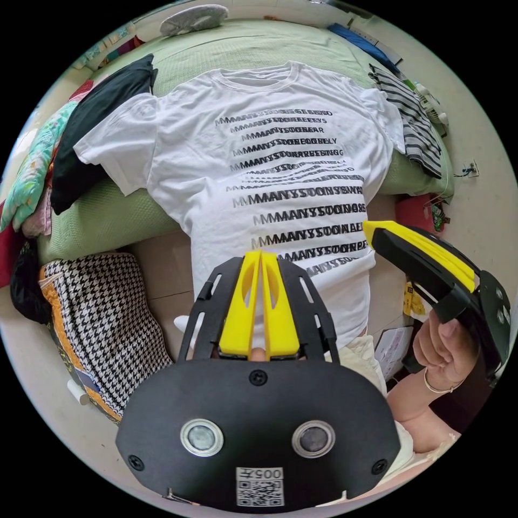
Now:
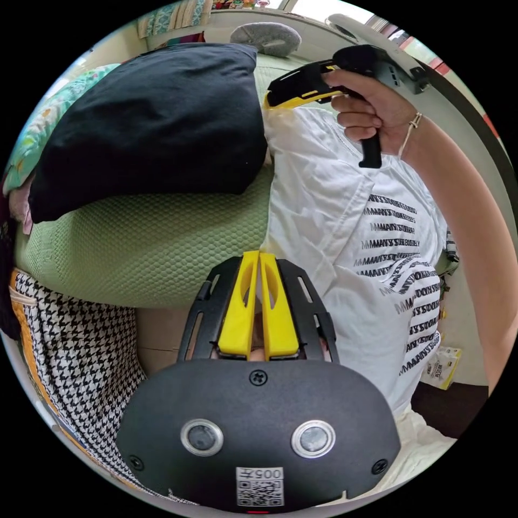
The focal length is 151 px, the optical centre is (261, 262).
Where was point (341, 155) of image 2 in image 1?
[222, 98]
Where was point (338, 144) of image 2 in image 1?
[222, 90]
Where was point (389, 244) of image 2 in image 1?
[274, 144]
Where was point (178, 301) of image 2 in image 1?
[135, 225]
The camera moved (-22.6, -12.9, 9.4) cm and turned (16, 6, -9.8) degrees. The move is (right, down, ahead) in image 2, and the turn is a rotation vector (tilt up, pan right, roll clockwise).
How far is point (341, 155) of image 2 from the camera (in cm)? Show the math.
In image 1: (222, 98)
Lens distortion: too large to triangulate
Depth by eye ≈ 23.9 cm
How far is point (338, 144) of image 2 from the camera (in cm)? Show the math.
In image 1: (222, 90)
Lens distortion: too large to triangulate
Depth by eye ≈ 24.2 cm
